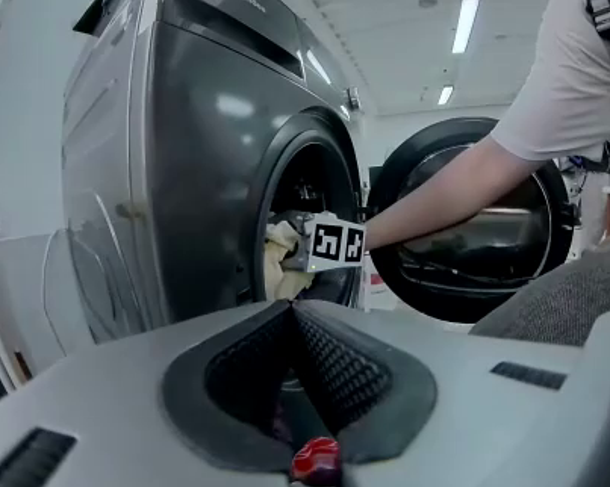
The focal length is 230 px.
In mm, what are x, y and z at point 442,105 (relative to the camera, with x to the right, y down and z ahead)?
(3233, -3000, 4160)

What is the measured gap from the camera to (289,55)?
22.5cm

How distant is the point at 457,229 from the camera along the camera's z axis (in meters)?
0.415

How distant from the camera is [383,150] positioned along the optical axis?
17.110ft

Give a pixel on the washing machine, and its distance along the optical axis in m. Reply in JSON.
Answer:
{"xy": [192, 148], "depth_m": 0.149}

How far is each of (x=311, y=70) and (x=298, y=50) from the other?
3.7 centimetres

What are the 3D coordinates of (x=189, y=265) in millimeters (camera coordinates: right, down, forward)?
(-87, 19, 166)

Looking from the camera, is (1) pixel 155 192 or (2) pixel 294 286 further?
(2) pixel 294 286

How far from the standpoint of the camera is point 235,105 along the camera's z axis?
17.2cm

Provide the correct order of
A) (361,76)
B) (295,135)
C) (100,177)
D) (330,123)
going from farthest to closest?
1. (361,76)
2. (330,123)
3. (295,135)
4. (100,177)

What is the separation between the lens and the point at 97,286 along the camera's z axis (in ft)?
0.818

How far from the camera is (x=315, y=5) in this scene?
157.0 cm

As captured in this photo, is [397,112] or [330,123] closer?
[330,123]

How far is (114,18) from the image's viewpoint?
11.9cm

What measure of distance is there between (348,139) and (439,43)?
3469 millimetres

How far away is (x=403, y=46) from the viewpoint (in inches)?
90.95

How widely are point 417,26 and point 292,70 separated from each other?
3190 millimetres

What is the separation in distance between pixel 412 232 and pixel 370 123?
5.575 meters
